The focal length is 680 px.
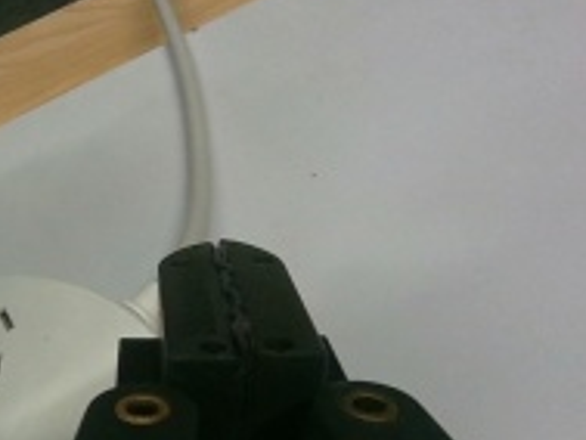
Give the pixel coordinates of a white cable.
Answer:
(190, 140)

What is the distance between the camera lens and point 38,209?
0.23 metres

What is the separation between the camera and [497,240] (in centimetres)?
21.0

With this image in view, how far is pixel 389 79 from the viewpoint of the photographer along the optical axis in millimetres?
260

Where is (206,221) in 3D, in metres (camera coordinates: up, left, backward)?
(-0.001, 0.029, -0.218)

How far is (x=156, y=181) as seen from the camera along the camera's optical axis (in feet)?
0.76

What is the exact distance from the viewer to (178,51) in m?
0.27

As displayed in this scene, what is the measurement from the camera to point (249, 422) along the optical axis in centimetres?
7.8

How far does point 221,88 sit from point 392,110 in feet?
0.21

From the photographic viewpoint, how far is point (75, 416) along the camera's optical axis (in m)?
0.14

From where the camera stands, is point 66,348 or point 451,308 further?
point 451,308

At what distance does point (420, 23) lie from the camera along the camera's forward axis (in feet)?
0.92

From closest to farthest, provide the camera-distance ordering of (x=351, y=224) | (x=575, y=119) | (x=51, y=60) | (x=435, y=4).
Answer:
1. (x=351, y=224)
2. (x=575, y=119)
3. (x=435, y=4)
4. (x=51, y=60)

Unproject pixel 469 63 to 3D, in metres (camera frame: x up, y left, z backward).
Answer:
(0.055, -0.060, -0.262)

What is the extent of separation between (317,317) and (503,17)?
0.15 meters

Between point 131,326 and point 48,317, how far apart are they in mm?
22

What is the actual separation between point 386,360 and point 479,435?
0.03 metres

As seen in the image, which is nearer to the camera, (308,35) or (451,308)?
(451,308)
